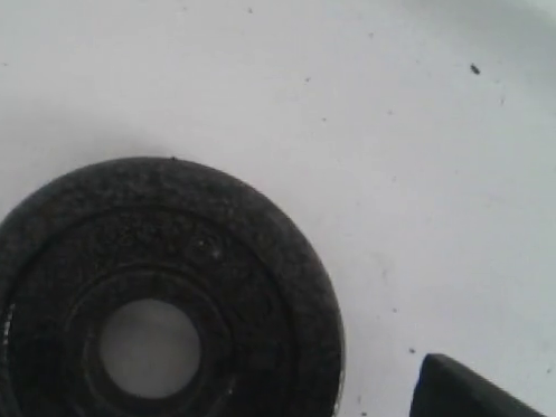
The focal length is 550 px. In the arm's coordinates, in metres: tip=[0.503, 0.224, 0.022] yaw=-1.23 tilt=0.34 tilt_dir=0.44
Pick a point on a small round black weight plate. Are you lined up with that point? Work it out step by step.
Small round black weight plate: pixel (224, 281)
Spot straight below the gripper: (198, 376)
Offset right in the image ≈ 0.006 m
Offset up in the image ≈ 0.023 m
Image right, in the arm's axes = (cos(yaw), sin(yaw)) = (cos(-1.23), sin(-1.23)) = (0.334, -0.942)
Image up, in the arm's axes = (-sin(yaw), cos(yaw)) = (0.942, 0.334)
Move = offset right · image right + offset up · image up = 0.006 · (0.334, -0.942) + 0.023 · (0.942, 0.334) = (0.024, 0.002) m
New position = tip + move = (0.503, 0.224) + (0.024, 0.002) = (0.527, 0.226) m
Distance to move = √(0.024² + 0.002²) = 0.024 m
Lined up (within 0.02 m)? 0.024 ≥ 0.02, so no
